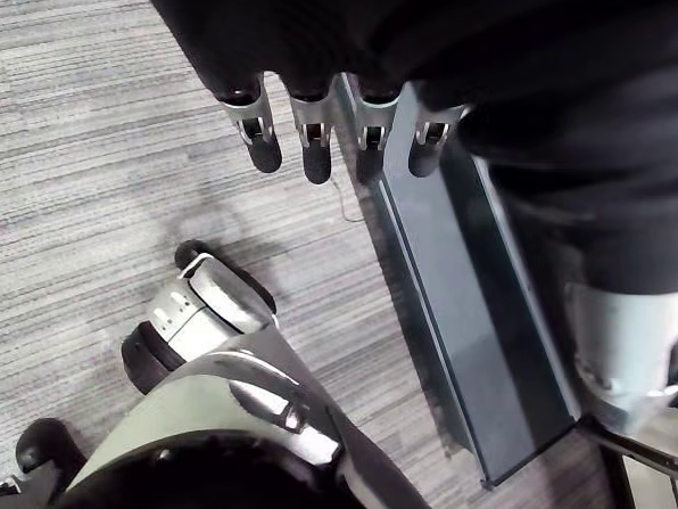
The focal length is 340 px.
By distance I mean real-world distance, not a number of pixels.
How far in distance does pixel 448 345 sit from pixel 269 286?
0.300m

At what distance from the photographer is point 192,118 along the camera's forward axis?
22.12 inches

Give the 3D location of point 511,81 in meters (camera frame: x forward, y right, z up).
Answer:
(0.055, 0.028, 0.028)

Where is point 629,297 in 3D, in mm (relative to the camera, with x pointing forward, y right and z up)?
(75, 66, -10)

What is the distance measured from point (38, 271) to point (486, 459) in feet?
2.277

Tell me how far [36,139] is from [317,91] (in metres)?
0.587

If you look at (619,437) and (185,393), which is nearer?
(185,393)

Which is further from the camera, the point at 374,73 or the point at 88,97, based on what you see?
the point at 88,97

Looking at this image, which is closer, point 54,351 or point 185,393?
point 185,393

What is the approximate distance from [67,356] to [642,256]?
0.637 m

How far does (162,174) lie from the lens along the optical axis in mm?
547

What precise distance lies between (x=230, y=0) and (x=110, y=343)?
576 millimetres

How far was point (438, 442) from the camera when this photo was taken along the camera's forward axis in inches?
25.15

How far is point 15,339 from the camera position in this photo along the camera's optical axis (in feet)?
1.601

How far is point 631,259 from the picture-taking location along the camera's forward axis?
68 millimetres

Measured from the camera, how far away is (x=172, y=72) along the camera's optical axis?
557 mm

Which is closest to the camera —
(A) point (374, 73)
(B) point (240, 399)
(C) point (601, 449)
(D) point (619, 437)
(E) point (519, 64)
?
(E) point (519, 64)

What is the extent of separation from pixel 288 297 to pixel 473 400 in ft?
1.085

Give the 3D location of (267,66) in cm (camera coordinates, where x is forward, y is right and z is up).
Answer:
(8.5, -1.7, 4.5)

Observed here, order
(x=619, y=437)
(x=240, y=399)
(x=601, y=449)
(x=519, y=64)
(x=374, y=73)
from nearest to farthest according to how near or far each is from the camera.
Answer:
1. (x=519, y=64)
2. (x=374, y=73)
3. (x=240, y=399)
4. (x=619, y=437)
5. (x=601, y=449)

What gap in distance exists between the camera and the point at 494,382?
51.9 cm

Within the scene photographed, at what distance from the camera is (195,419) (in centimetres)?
12.4

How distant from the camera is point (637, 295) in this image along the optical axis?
7.4 cm
